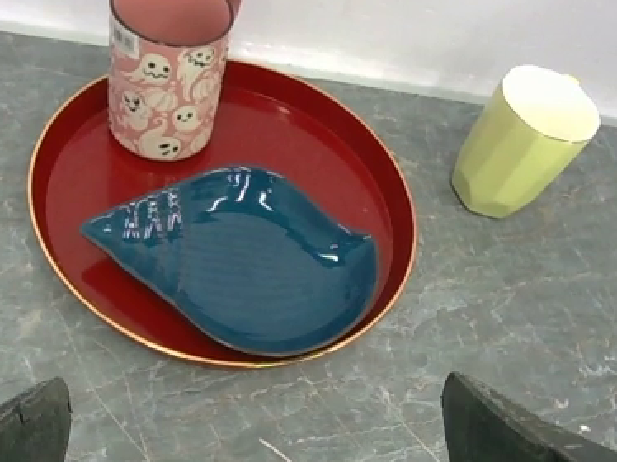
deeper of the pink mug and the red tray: red tray
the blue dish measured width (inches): 6.8
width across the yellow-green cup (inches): 3.1
